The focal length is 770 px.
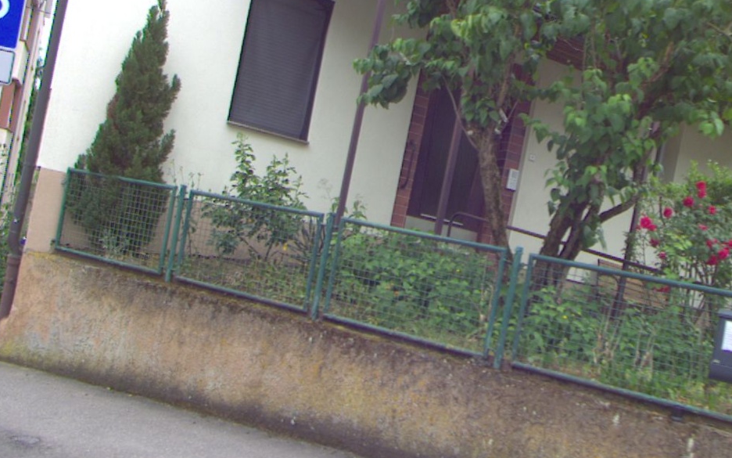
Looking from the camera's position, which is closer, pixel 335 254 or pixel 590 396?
pixel 590 396

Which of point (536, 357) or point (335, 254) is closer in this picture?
point (536, 357)

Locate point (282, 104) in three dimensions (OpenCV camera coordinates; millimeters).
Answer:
(-869, -1270, 8348)

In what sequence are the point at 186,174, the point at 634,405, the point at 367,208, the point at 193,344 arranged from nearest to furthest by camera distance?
the point at 634,405 → the point at 193,344 → the point at 186,174 → the point at 367,208

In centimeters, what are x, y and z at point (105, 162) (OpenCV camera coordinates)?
(-230, -56, 706)

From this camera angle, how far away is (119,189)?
23.2 ft

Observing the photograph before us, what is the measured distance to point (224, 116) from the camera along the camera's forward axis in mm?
7982

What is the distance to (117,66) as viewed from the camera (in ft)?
25.0

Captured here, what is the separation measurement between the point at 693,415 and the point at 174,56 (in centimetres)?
572

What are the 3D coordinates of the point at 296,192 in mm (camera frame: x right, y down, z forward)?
(-727, -369, 8291)

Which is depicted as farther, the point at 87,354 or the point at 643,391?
the point at 87,354

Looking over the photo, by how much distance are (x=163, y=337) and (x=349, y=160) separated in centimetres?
300

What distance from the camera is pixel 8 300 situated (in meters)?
7.52

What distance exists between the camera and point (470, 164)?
9373mm

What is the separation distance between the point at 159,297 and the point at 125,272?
0.63 m

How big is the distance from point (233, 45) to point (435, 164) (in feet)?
8.87

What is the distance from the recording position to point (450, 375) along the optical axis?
204 inches

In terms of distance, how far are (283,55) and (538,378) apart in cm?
470

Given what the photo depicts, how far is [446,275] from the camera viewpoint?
6.30 meters

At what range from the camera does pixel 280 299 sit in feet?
20.5

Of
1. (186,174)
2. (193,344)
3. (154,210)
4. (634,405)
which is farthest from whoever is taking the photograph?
(186,174)

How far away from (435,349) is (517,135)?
455 centimetres

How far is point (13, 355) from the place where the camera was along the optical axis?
7.28 meters
